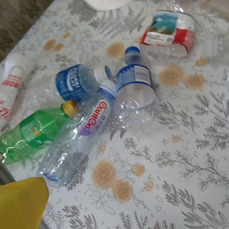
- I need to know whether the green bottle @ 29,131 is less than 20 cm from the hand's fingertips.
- No
